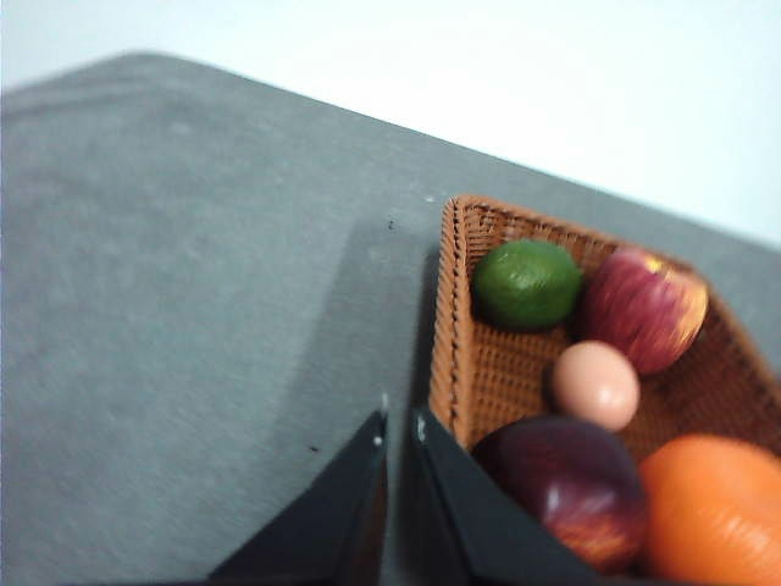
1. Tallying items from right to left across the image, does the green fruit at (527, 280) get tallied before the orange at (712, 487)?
no
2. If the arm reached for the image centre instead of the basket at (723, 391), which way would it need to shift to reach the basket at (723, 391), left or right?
right
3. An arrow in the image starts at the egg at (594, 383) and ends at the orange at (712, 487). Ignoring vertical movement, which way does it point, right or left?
right
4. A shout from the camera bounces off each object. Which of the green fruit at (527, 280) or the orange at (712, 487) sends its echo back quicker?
the orange
